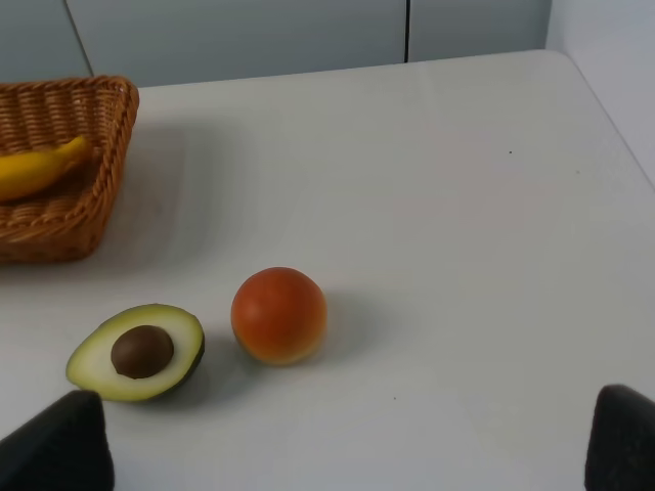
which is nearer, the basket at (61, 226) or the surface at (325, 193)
The basket at (61, 226) is in front.
